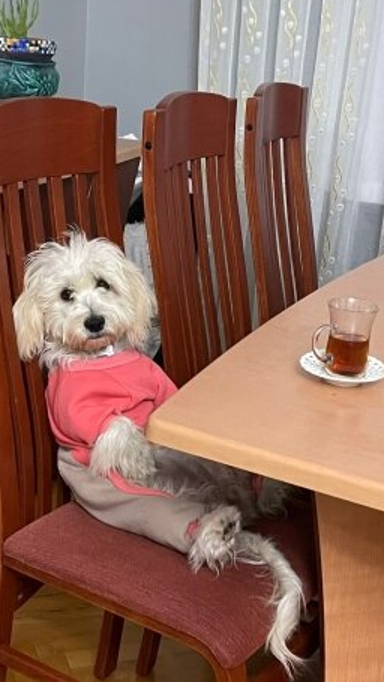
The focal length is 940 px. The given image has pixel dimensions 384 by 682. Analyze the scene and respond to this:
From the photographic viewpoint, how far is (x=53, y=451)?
1490mm

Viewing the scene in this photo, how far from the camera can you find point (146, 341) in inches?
61.3

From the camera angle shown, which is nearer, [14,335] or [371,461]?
[371,461]

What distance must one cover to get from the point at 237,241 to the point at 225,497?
564 mm

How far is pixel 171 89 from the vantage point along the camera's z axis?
9.82 ft

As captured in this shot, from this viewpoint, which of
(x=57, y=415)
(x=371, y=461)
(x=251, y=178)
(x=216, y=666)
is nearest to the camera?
(x=371, y=461)

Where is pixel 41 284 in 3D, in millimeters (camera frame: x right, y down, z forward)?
(-218, -81, 1361)

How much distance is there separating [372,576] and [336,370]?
11.4 inches

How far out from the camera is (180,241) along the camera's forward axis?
5.20ft

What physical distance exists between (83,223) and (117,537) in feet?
1.60

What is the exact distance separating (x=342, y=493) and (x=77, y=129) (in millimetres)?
757

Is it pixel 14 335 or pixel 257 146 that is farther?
pixel 257 146

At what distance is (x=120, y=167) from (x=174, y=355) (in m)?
0.86

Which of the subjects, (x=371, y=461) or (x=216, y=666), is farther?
(x=216, y=666)

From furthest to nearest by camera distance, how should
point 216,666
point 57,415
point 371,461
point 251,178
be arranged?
1. point 251,178
2. point 57,415
3. point 216,666
4. point 371,461

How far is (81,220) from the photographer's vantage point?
147 centimetres

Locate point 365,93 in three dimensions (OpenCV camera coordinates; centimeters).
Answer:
(47, -67, 254)

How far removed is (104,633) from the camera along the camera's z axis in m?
1.73

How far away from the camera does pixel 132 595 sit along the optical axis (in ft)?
4.07

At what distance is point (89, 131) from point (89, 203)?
0.14 meters

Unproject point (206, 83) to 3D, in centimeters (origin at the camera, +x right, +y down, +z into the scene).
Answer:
(4, -77, 280)

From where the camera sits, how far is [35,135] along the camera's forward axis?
4.29 ft

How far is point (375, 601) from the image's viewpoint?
4.03 feet
